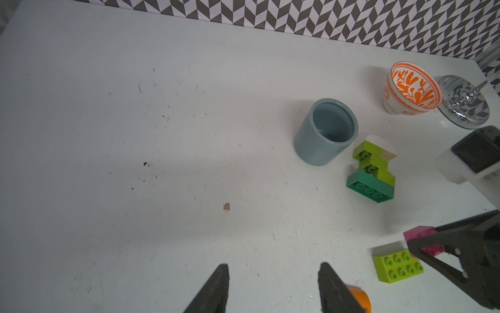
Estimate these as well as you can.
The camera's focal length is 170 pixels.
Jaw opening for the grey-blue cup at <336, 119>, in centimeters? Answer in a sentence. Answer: The physical width of the grey-blue cup at <336, 119> comes out to 6.9 centimeters.
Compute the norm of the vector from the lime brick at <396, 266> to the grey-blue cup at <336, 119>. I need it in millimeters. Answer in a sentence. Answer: The lime brick at <396, 266> and the grey-blue cup at <336, 119> sit about 223 millimeters from each other.
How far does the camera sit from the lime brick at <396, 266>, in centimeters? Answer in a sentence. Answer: The distance between the lens and the lime brick at <396, 266> is 25.3 centimeters.
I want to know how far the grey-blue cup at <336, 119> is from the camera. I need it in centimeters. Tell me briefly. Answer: The grey-blue cup at <336, 119> sits 28.2 centimeters from the camera.
